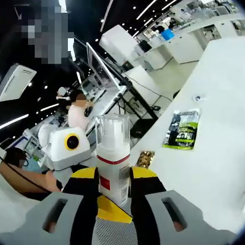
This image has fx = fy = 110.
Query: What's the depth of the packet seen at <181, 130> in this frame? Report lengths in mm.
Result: Somewhere near 311 mm.
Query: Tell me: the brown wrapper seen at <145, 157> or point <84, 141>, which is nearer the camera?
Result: Point <84, 141>, it seems.
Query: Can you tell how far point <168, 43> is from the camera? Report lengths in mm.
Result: It's about 2013 mm away.
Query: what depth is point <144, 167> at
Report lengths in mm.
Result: 322 mm, roughly.
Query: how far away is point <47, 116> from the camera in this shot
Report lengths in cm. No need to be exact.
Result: Point <47, 116> sits about 418 cm away.
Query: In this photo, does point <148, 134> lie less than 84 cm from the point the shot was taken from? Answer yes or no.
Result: yes
